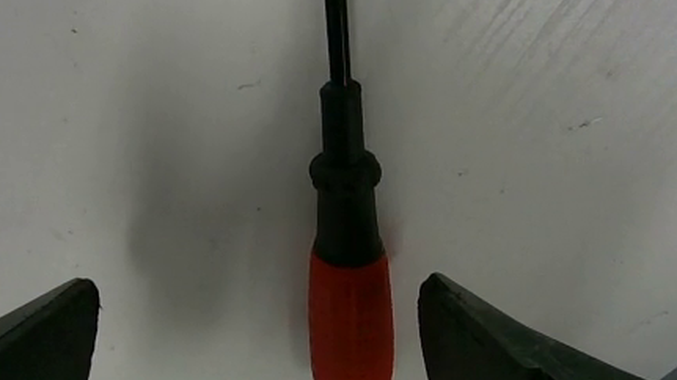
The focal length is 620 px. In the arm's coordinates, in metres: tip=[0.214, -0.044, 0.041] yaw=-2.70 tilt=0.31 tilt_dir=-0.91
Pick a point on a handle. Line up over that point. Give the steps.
Handle: pixel (351, 330)
Going straight down, the gripper lands at: (262, 243)
Error right in the image: about 0.023 m
Error up in the image: about -0.012 m
Image right, in the arm's axes = (cos(yaw), sin(yaw)) = (cos(-2.70), sin(-2.70)) = (-0.904, -0.427)
Image up, in the arm's axes = (-sin(yaw), cos(yaw)) = (0.427, -0.904)
Move = error right * image right + error up * image up = 0.023 * (-0.904, -0.427) + (-0.012) * (0.427, -0.904) = (-0.026, 0.001) m
Target = tip + move = (0.214, -0.044) + (-0.026, 0.001) = (0.188, -0.043) m
Distance to move = sqrt((-0.026)^2 + 0.001^2) = 0.026 m
Lined up before moving (within 0.02 m)? 0.026 >= 0.02, so no
